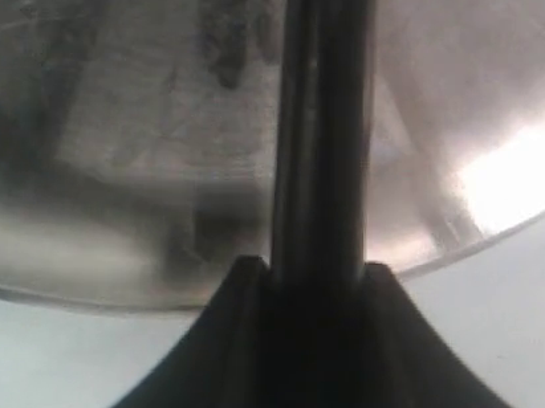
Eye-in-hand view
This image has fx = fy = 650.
Q1. What distance is point (219, 111) from the camera at, in inches? Tell me briefly.
A1. About 5.6 inches from the camera.

Q2. Say the depth of point (306, 251). I need it in inches. Tell me briefly.
A2. About 4.3 inches from the camera.

Q3. From the camera's point of view, is point (169, 57) more than 9 inches away? Reply YES or NO.
A3. NO.

Q4. So is point (226, 346) further from the camera than 5.3 inches, would you say? Reply YES or NO.
A4. NO.

Q5. If I'm looking through this camera, how far away is point (505, 102), in inches? Answer in a sentence.
A5. The depth is 6.2 inches.

Q6. Find the distance between point (122, 153) and the camera. I need it in inches. Tell me briefly.
A6. 5.6 inches or so.

Q7. I want to know how far point (7, 233) is from the camera. I need it in inches. Tell me briefly.
A7. Looks like 5.5 inches.

